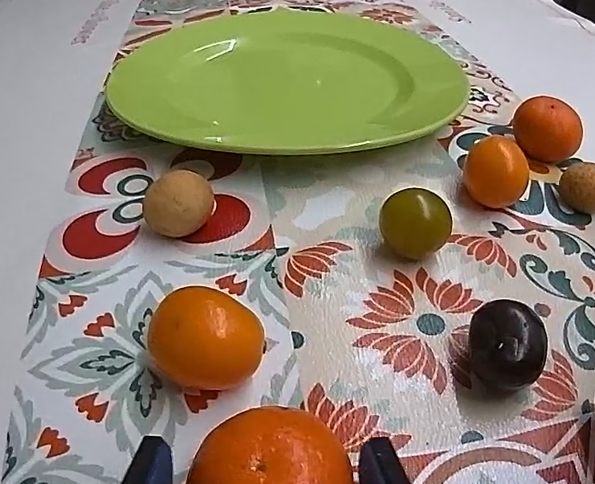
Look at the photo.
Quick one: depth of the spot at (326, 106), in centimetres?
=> Around 27.9 cm
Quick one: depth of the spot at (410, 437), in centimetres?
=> Around 13.8 cm
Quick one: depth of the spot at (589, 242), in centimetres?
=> Around 20.8 cm
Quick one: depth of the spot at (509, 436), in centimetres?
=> Around 13.7 cm
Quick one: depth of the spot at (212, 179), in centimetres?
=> Around 23.3 cm
